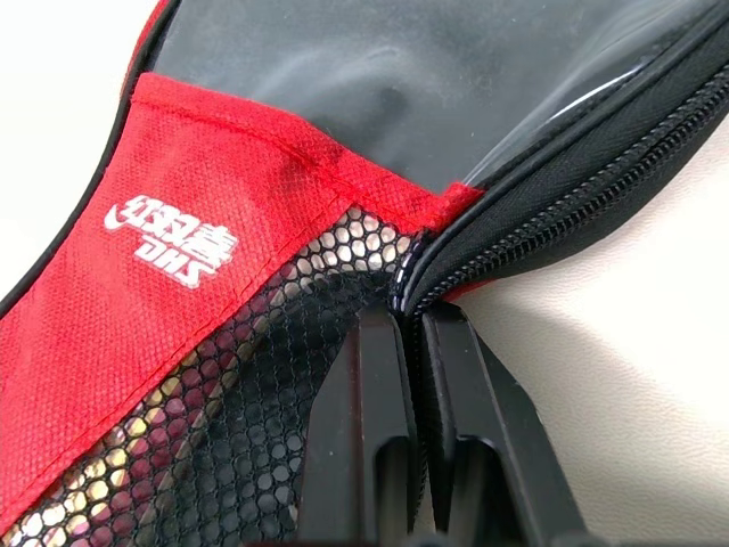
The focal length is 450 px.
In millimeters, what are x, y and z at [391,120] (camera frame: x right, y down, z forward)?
(8, -36, 106)

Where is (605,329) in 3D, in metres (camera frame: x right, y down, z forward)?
(0.051, 0.012, 0.093)

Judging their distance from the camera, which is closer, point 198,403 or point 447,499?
point 447,499

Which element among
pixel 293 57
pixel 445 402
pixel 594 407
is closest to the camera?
pixel 445 402

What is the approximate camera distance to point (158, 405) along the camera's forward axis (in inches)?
3.58

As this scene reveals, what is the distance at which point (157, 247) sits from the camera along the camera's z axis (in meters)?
0.110

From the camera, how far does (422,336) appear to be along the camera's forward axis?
0.080 meters

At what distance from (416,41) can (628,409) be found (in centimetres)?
9.5

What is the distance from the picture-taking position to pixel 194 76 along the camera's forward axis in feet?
0.450

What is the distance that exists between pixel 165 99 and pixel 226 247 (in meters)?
0.062

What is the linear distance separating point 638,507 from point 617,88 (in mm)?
76

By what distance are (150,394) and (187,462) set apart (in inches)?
0.61

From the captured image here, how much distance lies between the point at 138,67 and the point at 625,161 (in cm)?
14.9

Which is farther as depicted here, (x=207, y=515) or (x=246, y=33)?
(x=246, y=33)

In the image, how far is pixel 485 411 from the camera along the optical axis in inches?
2.47

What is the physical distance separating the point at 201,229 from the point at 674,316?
10.3 cm

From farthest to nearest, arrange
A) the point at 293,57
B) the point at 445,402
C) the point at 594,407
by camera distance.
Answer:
the point at 293,57 > the point at 594,407 > the point at 445,402

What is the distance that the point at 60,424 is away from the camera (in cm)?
8.9

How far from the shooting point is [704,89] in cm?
7.3

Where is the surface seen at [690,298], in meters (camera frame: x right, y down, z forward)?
(0.068, 0.005, 0.090)

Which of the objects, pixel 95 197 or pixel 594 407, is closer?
pixel 594 407

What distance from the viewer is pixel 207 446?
8.9 centimetres

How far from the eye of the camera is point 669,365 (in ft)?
0.288
